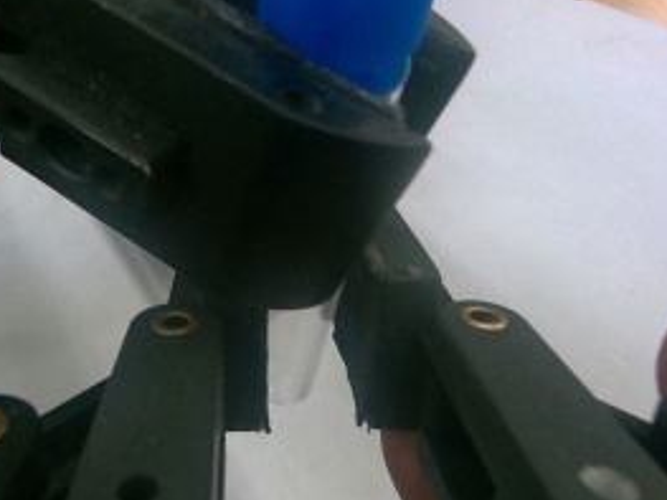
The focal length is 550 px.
How much distance separates the camera from the tube at (297, 351)? [mm] Format: JSON
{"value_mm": 99}
Compute the depth of the spot at pixel (630, 95) in camera coordinates. [mm] Format: JSON
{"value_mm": 337}
Between the tube at (297, 351) and the spot at pixel (414, 425), what's the distance? [mm] Format: JSON
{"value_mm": 24}
How far would I have to move to get from the spot at pixel (488, 250) to the spot at pixel (13, 206) in a straight line? [mm] Format: JSON
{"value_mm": 228}
Does the spot at pixel (13, 206) sit beyond the 400 millimetres mark from the camera? Format: JSON
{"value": false}
i need the depth for the spot at pixel (414, 425)
[mm] Format: JSON
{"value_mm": 87}
I'd like the distance from the camera to the spot at pixel (495, 234). [mm] Format: JSON
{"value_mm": 257}
